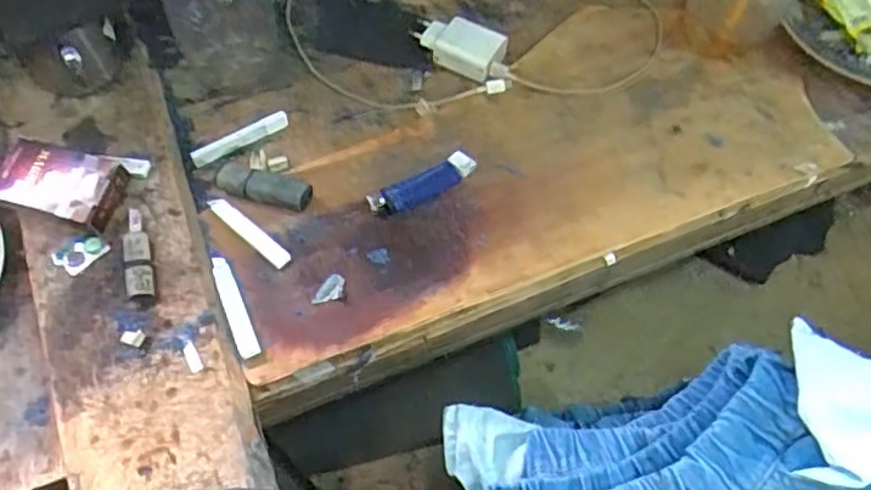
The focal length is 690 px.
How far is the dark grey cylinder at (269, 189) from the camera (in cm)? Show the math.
Edge pixels: (215, 174), (312, 197)
True size ≈ 8.5 cm
Apparent size = √((312 - 215)² + (197 - 174)²) = 100 px
Depth = focal length · true size / apparent size = 690 · 8.5 / 100 = 58.6 cm
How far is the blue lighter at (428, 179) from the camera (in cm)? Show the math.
Edge pixels: (371, 211), (475, 160)
True size ≈ 9.9 cm
Apparent size = √((475 - 371)² + (211 - 160)²) = 116 px
Depth = focal length · true size / apparent size = 690 · 9.9 / 116 = 58.9 cm
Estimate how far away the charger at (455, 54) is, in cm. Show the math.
Edge pixels: (414, 32), (502, 68)
True size ≈ 9.1 cm
Apparent size = √((502 - 414)² + (68 - 32)²) = 95 px
Depth = focal length · true size / apparent size = 690 · 9.1 / 95 = 66.1 cm
